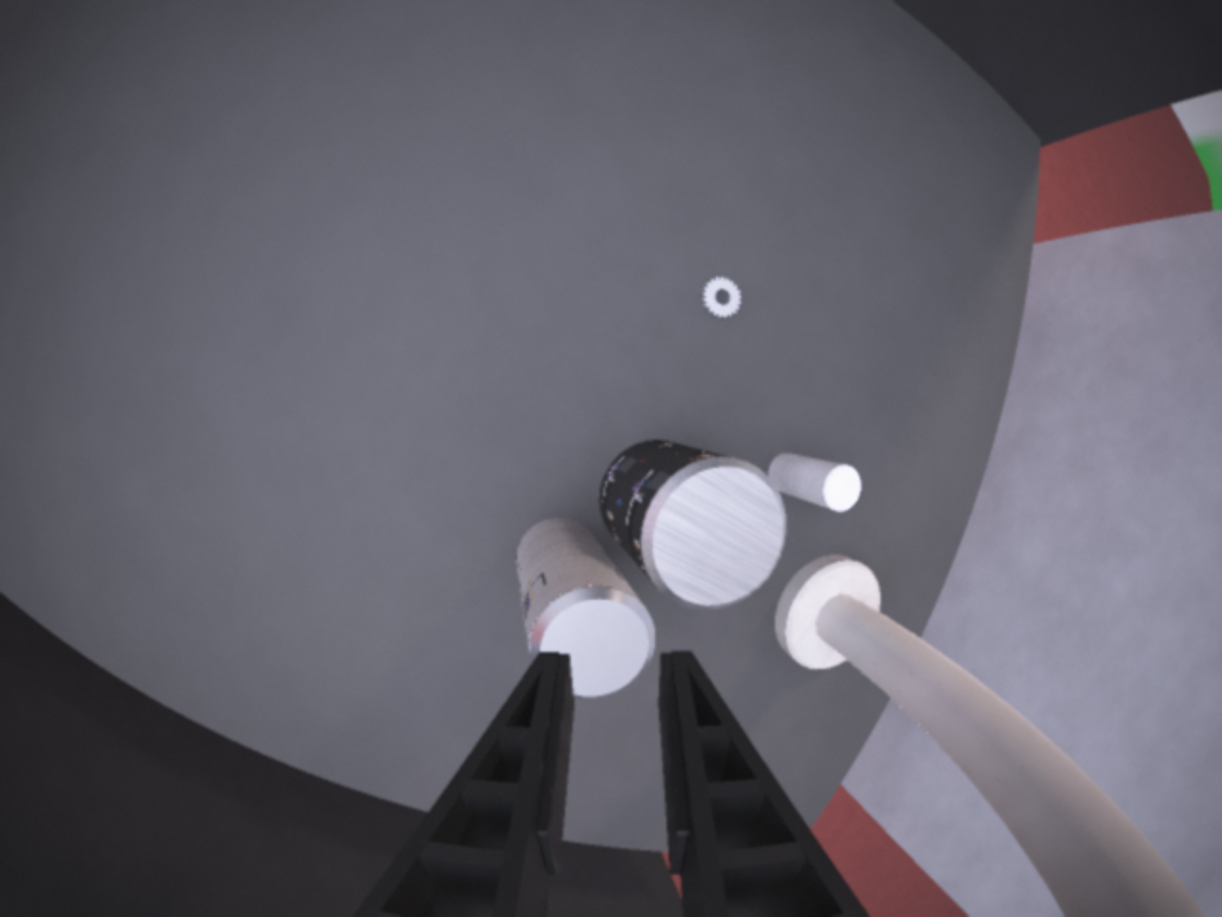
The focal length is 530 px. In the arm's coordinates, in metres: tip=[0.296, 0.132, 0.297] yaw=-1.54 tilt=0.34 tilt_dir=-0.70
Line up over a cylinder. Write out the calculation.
Cylinder: at (816, 480)
Spot straight below the gripper: (530, 480)
Offset right in the image ≈ 0.163 m
Offset up in the image ≈ 0.000 m
Image right, in the arm's axes = (cos(yaw), sin(yaw)) = (cos(-1.54), sin(-1.54)) = (0.031, -1.000)
Image up, in the arm's axes = (-sin(yaw), cos(yaw)) = (1.000, 0.031)
Move = offset right · image right + offset up · image up = 0.163 · (0.031, -1.000) + 0.000 · (1.000, 0.031) = (0.005, -0.163) m
Target = tip + move = (0.296, 0.132) + (0.005, -0.163) = (0.301, -0.031) m
Length of the move = √(0.005² + (-0.163)²) = 0.163 m
Lined up before moving (within 0.02 m)? 0.163 ≥ 0.02, so no
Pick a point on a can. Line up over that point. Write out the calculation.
Can: at (583, 608)
Spot straight below the gripper: (530, 480)
Offset right in the image ≈ 0.010 m
Offset up in the image ≈ -0.031 m
Image right, in the arm's axes = (cos(yaw), sin(yaw)) = (cos(-1.54), sin(-1.54)) = (0.031, -1.000)
Image up, in the arm's axes = (-sin(yaw), cos(yaw)) = (1.000, 0.031)
Move = offset right · image right + offset up · image up = 0.010 · (0.031, -1.000) + (-0.031) · (1.000, 0.031) = (-0.031, -0.011) m
Target = tip + move = (0.296, 0.132) + (-0.031, -0.011) = (0.265, 0.121) m
Length of the move = √((-0.031)² + (-0.011)²) = 0.033 m
Lined up before moving (within 0.02 m)? 0.033 ≥ 0.02, so no
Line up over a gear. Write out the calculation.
Gear: at (711, 300)
Spot straight below the gripper: (530, 480)
Offset right in the image ≈ 0.117 m
Offset up in the image ≈ 0.111 m
Image right, in the arm's axes = (cos(yaw), sin(yaw)) = (cos(-1.54), sin(-1.54)) = (0.031, -1.000)
Image up, in the arm's axes = (-sin(yaw), cos(yaw)) = (1.000, 0.031)
Move = offset right · image right + offset up · image up = 0.117 · (0.031, -1.000) + 0.111 · (1.000, 0.031) = (0.115, -0.114) m
Target = tip + move = (0.296, 0.132) + (0.115, -0.114) = (0.411, 0.018) m
Length of the move = √(0.115² + (-0.114)²) = 0.162 m
Lined up before moving (within 0.02 m)? 0.162 ≥ 0.02, so no
